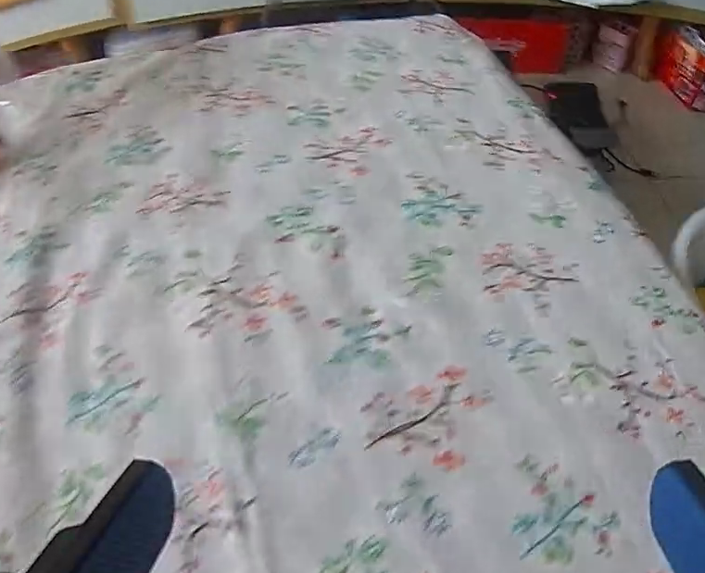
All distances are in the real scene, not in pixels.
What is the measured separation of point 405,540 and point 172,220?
228 millimetres

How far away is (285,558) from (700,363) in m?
0.23

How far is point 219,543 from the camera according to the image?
213mm

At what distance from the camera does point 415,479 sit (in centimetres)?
23.2

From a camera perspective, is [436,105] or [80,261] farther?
[436,105]

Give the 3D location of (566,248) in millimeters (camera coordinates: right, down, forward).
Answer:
(126, -23, 320)

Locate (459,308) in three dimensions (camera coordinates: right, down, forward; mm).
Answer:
(55, 11, 292)

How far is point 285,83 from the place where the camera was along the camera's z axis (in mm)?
434

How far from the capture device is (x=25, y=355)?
0.27 m

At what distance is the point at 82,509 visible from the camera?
221 millimetres

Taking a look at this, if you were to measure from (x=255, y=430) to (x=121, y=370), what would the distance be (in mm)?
78

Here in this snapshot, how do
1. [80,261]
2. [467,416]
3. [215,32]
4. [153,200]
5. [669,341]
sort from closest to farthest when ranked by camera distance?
[467,416] → [669,341] → [80,261] → [153,200] → [215,32]

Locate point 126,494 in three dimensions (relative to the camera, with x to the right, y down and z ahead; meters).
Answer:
(-0.042, 0.037, 0.094)

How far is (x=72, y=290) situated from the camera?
0.982 ft

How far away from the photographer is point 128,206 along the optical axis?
34.2 centimetres

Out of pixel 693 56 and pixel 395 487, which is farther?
pixel 693 56

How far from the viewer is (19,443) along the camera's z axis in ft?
0.77

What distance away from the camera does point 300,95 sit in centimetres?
42.1

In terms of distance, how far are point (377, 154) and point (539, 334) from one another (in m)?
0.17

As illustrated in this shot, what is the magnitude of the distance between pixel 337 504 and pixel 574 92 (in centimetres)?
76.3

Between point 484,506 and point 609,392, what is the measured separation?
8.9 centimetres

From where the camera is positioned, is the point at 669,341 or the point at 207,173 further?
the point at 207,173

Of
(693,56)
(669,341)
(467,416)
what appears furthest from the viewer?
(693,56)
